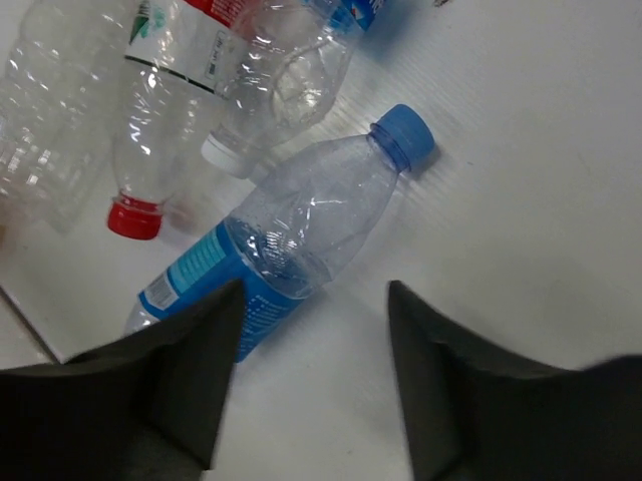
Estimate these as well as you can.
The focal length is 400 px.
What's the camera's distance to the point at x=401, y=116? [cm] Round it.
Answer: About 20cm from the camera.
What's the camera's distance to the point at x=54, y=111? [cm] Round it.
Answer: About 31cm from the camera.
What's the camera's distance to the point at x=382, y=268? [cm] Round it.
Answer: About 24cm from the camera.
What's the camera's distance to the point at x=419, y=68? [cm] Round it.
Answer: About 23cm from the camera.
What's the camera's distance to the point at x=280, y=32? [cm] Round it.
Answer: About 25cm from the camera.
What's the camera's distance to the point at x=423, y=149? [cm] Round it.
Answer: About 21cm from the camera.
